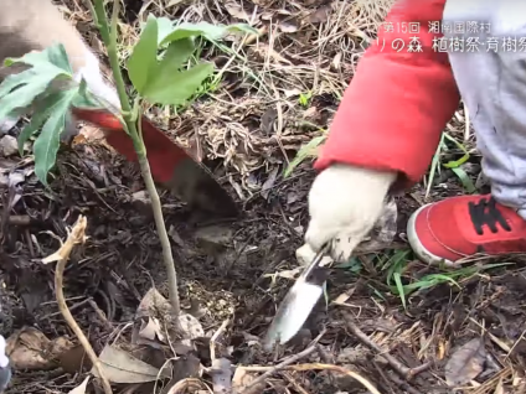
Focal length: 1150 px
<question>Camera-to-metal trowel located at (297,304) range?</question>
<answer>about 1.25 m</answer>
